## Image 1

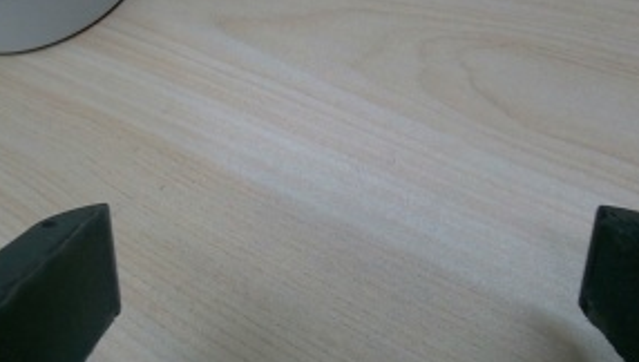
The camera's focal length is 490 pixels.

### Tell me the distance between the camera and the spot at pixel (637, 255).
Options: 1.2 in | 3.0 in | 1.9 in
3.0 in

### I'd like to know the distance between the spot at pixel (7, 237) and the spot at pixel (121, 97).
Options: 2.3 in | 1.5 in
2.3 in

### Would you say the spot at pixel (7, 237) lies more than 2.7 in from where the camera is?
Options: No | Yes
Yes

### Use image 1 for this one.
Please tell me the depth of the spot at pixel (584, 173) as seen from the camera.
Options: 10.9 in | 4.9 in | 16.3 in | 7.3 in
4.9 in

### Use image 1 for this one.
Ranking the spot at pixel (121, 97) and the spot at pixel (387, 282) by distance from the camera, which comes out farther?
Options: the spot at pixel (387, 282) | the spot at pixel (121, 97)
the spot at pixel (121, 97)

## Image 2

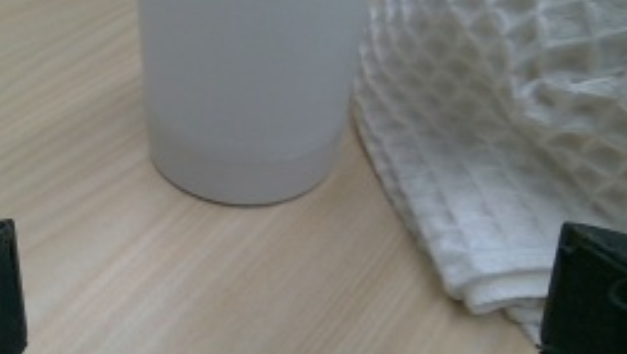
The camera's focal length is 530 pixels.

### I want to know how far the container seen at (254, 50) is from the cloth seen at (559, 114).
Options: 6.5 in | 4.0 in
4.0 in

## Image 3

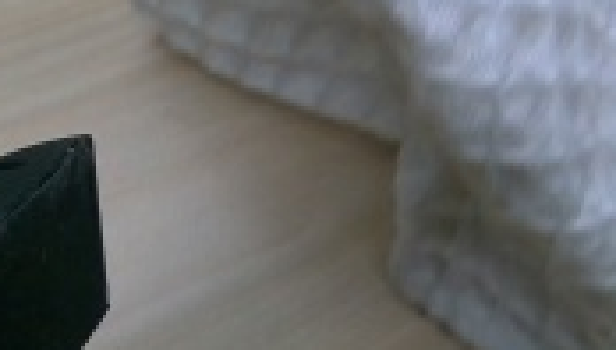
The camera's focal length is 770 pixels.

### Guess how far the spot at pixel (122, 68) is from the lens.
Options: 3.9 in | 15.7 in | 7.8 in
7.8 in

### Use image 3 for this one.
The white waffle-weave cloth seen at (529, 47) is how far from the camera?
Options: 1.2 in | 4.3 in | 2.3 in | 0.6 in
4.3 in

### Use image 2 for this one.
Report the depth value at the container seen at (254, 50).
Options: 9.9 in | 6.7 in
6.7 in

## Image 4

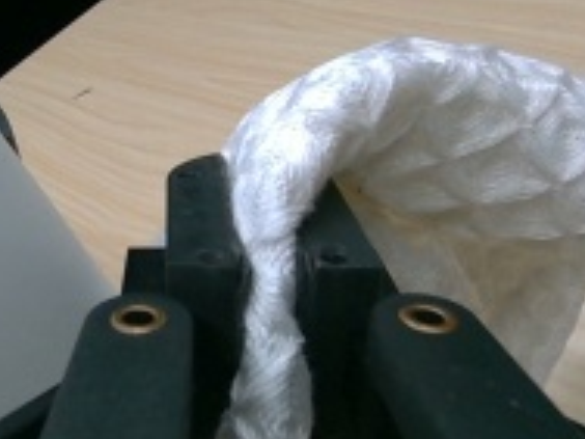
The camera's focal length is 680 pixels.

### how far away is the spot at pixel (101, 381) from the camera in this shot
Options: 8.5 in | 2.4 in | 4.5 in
2.4 in

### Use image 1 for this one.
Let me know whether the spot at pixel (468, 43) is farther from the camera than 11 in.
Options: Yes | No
No

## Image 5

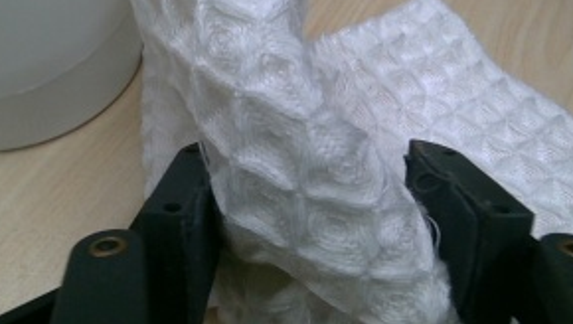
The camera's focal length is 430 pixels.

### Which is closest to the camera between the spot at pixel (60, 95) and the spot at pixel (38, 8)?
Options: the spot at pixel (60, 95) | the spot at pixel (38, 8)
the spot at pixel (38, 8)

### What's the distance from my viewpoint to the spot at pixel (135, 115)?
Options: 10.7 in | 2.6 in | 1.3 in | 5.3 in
5.3 in

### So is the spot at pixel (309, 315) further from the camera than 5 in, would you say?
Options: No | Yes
No

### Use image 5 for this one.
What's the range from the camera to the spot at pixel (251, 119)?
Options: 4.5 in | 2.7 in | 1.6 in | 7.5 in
2.7 in

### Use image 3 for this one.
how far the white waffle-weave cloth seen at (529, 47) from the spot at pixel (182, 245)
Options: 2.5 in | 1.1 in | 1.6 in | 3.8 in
3.8 in

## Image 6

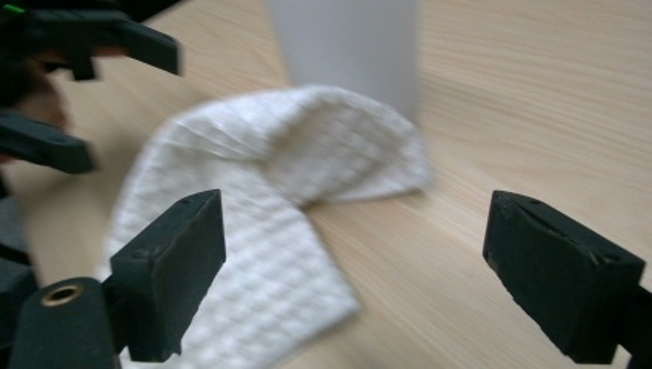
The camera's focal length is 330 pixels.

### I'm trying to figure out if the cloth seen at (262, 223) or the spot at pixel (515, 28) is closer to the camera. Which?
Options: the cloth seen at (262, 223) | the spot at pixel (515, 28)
the cloth seen at (262, 223)

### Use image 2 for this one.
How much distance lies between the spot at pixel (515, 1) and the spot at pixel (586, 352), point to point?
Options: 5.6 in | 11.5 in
5.6 in

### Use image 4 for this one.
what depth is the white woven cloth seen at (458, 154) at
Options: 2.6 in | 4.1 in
4.1 in

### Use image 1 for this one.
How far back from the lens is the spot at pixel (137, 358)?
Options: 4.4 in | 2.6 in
4.4 in

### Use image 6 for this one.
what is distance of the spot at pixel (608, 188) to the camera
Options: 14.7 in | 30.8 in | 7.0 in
7.0 in

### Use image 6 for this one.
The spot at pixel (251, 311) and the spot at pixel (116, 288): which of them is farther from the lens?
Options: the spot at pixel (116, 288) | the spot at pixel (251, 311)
the spot at pixel (251, 311)

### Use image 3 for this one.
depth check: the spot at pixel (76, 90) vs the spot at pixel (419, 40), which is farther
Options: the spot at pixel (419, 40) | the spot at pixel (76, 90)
the spot at pixel (76, 90)

